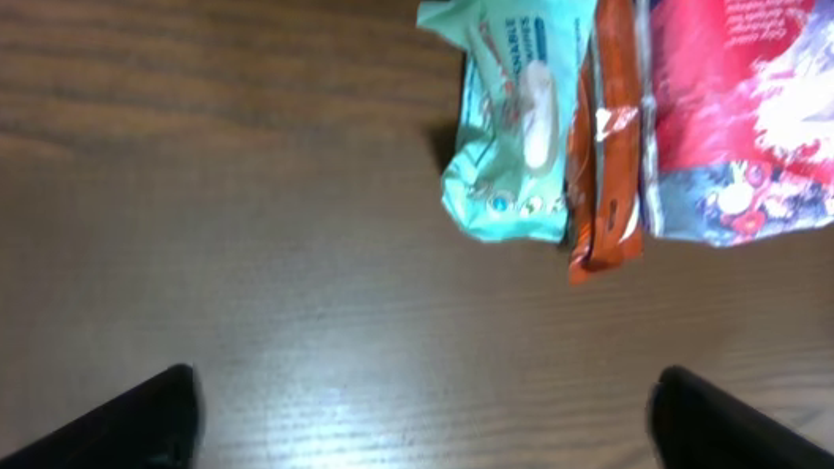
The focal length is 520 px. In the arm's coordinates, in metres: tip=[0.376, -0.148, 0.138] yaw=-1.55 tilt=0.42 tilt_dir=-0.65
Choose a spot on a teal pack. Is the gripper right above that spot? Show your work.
Teal pack: pixel (523, 101)
Going straight down, the gripper lands at: (337, 244)
Gap right in the image ≈ 0.068 m
Gap up in the image ≈ 0.063 m
Image right, in the arm's axes = (cos(yaw), sin(yaw)) = (cos(-1.55), sin(-1.55)) = (0.021, -1.000)
Image up, in the arm's axes = (-sin(yaw), cos(yaw)) = (1.000, 0.021)
Move = gap right · image right + gap up · image up = 0.068 · (0.021, -1.000) + 0.063 · (1.000, 0.021) = (0.064, -0.067) m
New position = tip + move = (0.376, -0.148) + (0.064, -0.067) = (0.440, -0.215) m
Length of the move = √(0.064² + (-0.067)²) = 0.093 m
Lined up (within 0.02 m)? 0.093 ≥ 0.02, so no
